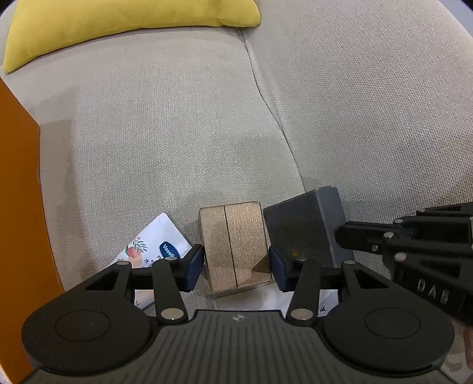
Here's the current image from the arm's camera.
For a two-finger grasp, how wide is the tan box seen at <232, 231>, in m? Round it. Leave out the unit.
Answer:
0.04
